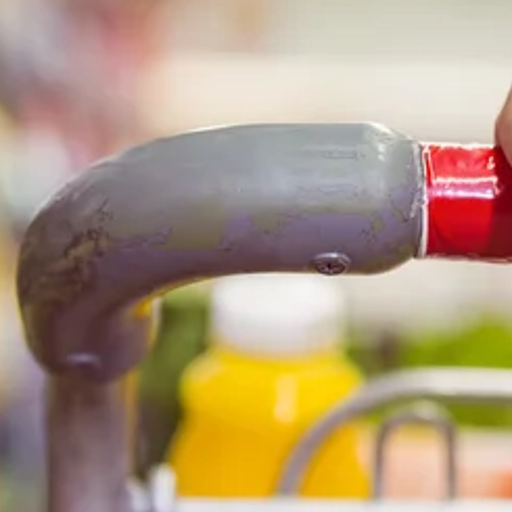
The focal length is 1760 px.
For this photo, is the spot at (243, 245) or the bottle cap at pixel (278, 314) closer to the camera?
spot at (243, 245)
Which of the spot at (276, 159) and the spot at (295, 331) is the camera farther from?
spot at (295, 331)
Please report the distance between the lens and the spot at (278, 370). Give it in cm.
50.1
